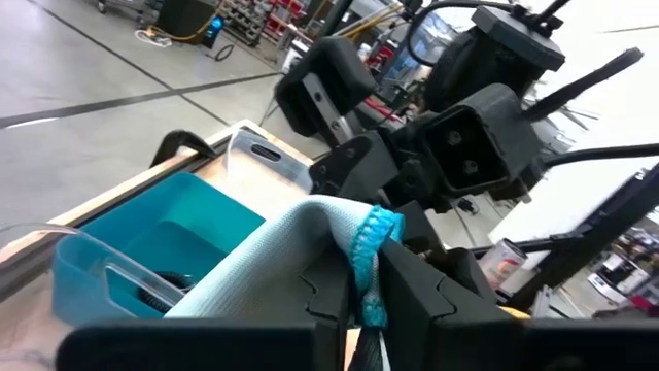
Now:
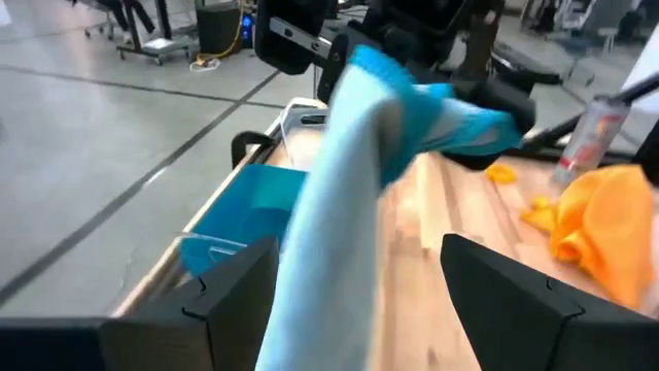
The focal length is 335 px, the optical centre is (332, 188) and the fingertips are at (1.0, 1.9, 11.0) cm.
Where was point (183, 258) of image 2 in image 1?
[56, 260]
